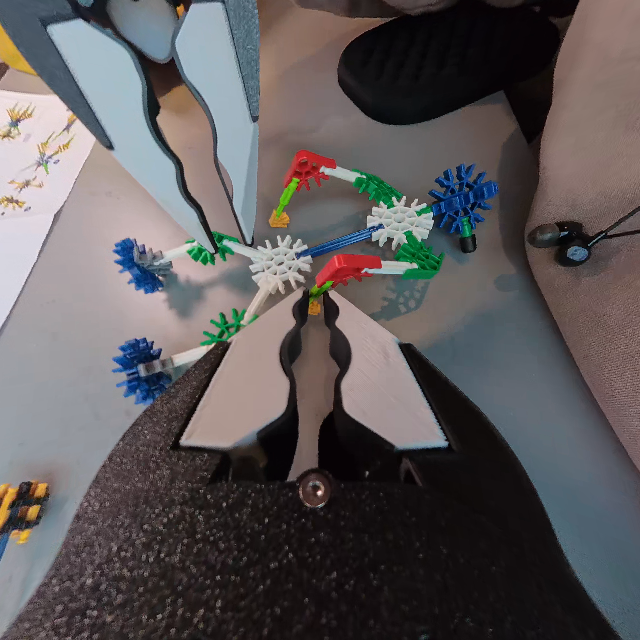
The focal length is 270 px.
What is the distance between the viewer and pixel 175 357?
151 millimetres

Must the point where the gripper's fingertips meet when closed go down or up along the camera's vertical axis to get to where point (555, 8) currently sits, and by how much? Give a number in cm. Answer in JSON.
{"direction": "up", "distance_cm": 26.1}

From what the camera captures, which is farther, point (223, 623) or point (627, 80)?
point (627, 80)

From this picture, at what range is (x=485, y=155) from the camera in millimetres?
207

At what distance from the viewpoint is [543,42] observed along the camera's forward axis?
22.3 cm

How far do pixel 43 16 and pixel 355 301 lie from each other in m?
0.178

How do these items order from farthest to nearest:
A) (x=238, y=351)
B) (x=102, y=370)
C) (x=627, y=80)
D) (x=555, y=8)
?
(x=555, y=8) > (x=102, y=370) > (x=627, y=80) > (x=238, y=351)

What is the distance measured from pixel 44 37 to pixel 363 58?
0.237 m

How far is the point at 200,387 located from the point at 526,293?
0.603 feet

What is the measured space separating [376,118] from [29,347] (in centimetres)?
32.4

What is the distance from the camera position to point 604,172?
127 mm

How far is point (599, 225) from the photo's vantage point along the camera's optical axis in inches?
4.99

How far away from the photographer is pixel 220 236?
175mm

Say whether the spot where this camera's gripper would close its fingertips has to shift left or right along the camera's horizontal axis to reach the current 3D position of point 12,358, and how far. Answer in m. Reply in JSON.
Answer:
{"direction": "left", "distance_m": 0.215}

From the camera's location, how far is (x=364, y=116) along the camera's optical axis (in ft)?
0.792

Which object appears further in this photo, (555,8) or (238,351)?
(555,8)

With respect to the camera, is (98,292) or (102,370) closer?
(102,370)

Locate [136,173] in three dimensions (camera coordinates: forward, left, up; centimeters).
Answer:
(13.2, 9.0, 7.2)

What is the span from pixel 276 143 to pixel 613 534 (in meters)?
0.327

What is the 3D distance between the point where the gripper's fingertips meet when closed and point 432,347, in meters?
0.073

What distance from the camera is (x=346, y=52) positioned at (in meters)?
0.251

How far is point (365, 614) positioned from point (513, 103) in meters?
0.333

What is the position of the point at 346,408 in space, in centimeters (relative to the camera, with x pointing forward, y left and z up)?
(7.3, -0.7, -2.4)

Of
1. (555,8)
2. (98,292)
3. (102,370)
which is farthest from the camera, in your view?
(555,8)

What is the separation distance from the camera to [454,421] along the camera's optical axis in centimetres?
7.0

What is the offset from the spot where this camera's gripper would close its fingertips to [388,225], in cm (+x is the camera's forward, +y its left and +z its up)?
(0.9, -4.1, 4.3)

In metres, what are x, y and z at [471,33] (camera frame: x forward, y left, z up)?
(0.228, -0.129, 0.244)
